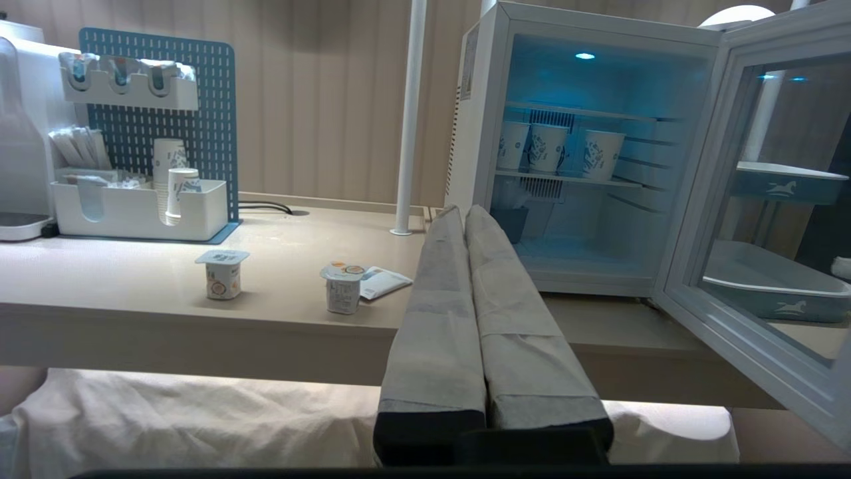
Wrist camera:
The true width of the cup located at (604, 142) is 0.059 m.
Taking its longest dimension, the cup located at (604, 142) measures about 0.087 m.
